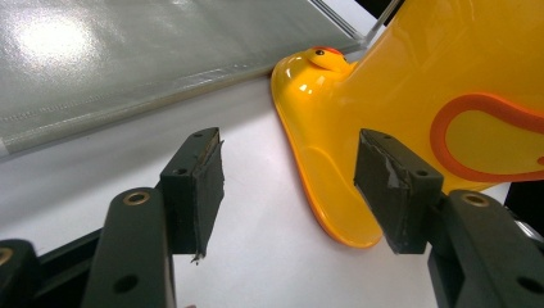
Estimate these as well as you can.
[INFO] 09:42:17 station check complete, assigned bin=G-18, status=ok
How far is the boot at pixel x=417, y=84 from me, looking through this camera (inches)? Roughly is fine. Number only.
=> 7
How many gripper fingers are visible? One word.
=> Two
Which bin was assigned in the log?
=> Bin G-18
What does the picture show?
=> A shiny yellow object with a duck's head on it rests on a white surface between two black gripper fingers, beside a grey panel.
